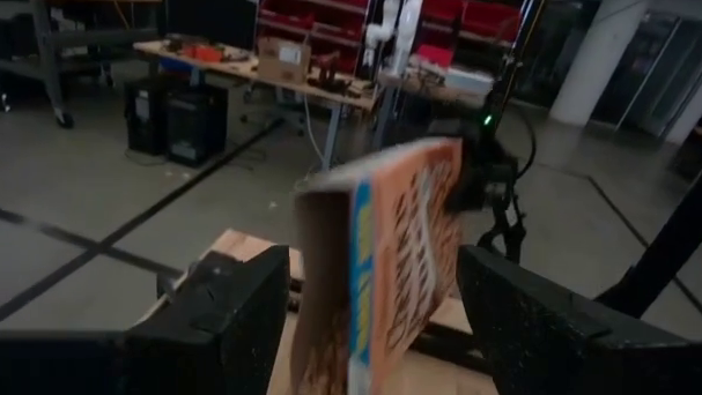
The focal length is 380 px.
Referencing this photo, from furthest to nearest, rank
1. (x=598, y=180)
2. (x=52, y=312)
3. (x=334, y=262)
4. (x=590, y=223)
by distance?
(x=598, y=180), (x=590, y=223), (x=52, y=312), (x=334, y=262)

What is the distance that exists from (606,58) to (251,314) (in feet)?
22.489

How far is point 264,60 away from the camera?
2.734 meters

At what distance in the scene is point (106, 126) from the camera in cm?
332.7

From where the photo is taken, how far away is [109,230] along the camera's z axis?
2.174 meters

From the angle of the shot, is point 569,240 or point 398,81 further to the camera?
point 569,240

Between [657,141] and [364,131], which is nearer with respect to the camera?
[364,131]

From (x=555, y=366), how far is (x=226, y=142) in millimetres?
3656

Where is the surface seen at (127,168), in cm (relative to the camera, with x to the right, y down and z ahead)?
(-170.2, -22.4, 281.5)

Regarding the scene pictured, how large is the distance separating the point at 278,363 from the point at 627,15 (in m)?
6.634

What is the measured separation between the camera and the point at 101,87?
408.0cm

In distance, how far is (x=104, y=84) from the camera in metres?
4.163

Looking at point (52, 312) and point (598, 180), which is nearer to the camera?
point (52, 312)

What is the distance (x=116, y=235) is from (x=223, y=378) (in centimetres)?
248.9

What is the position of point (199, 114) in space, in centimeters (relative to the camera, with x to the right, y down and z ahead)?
(-116.8, -63.6, 286.2)

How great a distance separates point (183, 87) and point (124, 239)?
145.8 centimetres

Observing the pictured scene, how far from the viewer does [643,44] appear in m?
5.407

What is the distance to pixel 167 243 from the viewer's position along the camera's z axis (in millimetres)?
2180

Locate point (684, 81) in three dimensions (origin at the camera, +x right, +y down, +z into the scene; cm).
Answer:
(485.4, -169.3, 546.8)

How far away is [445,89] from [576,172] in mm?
3379

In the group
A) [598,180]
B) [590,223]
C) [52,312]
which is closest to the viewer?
[52,312]

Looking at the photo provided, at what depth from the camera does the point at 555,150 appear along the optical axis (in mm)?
5307

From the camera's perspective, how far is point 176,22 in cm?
442.8
